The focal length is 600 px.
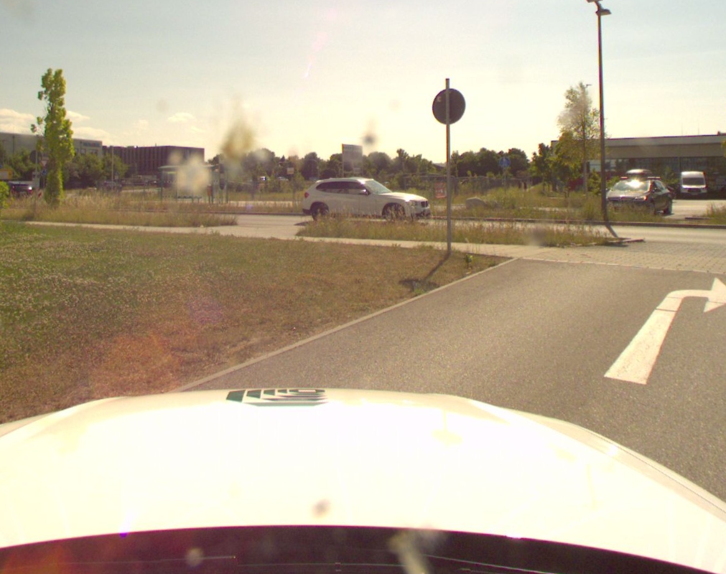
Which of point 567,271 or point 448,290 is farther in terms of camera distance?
point 567,271

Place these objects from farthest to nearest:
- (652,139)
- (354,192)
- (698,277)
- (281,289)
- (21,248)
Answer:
(652,139) > (354,192) > (21,248) > (698,277) > (281,289)

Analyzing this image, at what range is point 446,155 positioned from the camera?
10.1m

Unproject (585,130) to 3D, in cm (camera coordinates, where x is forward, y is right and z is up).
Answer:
(3448, 1191, 864)

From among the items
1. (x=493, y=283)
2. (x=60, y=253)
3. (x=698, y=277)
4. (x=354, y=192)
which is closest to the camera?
(x=493, y=283)

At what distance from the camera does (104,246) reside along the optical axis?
10256 millimetres

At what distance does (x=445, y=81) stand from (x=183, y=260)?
516 cm

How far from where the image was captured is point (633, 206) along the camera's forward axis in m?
20.9

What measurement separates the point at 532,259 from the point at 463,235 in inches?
165

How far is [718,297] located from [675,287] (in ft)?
1.96

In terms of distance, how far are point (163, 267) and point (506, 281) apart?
4.60 meters

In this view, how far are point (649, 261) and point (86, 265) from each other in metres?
8.79

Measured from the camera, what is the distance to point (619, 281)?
27.2 feet

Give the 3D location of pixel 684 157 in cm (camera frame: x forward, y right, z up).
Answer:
(7176, 3473, 1473)

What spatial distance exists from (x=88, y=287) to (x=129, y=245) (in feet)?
12.8

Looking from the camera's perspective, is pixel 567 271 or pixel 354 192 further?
pixel 354 192

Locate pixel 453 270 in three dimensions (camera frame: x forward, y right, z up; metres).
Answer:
(9.15, 1.21, 0.29)

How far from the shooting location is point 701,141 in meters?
66.8

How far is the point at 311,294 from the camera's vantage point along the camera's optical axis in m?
7.10

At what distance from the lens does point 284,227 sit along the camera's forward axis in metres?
18.6

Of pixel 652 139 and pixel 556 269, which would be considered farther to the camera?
pixel 652 139

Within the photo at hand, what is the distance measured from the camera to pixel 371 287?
304 inches

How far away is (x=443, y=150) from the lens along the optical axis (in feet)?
32.6
